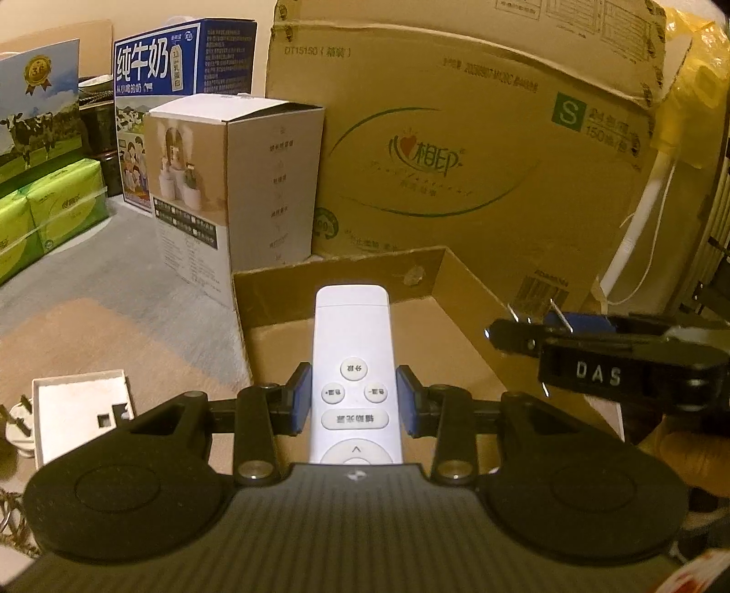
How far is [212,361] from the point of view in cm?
26.5

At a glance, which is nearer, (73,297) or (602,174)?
(602,174)

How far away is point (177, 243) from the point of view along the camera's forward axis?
0.31m

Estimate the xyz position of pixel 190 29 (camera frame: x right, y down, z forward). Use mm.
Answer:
(-180, -282, 257)

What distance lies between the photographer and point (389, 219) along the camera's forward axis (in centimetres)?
34.8

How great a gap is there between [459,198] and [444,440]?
0.895ft

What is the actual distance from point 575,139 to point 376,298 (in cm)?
22.8

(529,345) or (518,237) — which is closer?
(529,345)

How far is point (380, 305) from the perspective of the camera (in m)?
0.17

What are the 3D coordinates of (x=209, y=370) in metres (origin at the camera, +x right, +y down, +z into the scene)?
(-0.121, 0.067, 0.258)

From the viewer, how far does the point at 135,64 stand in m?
0.31

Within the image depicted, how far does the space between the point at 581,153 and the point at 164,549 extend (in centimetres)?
33.7

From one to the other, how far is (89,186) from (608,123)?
0.62m

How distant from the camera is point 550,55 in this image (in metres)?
0.20

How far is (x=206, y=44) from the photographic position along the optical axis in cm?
26.6

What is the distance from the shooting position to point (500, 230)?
0.994 feet

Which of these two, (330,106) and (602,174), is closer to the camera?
(602,174)
